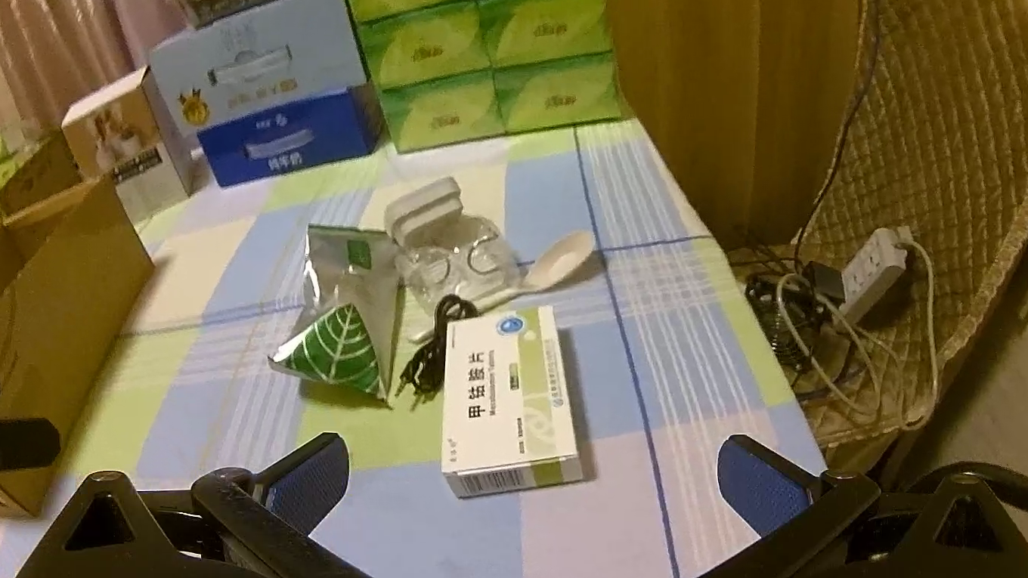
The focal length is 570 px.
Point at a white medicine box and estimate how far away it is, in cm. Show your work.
Position in the image: (508, 403)
Endpoints: (442, 410), (568, 392)
Span in the image = √((568 - 442)² + (410 - 392)²) = 127 px
True span ≈ 7.2 cm
Depth = focal length · true span / span in the image = 570 · 7.2 / 127 = 32.3 cm
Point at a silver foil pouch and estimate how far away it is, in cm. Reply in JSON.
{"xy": [346, 310], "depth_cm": 37.5}
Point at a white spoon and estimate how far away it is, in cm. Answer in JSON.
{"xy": [561, 256], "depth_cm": 42.9}
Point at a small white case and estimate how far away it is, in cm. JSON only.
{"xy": [426, 211], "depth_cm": 44.1}
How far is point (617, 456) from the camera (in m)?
0.304
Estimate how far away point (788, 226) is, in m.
1.010
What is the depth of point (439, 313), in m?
0.393
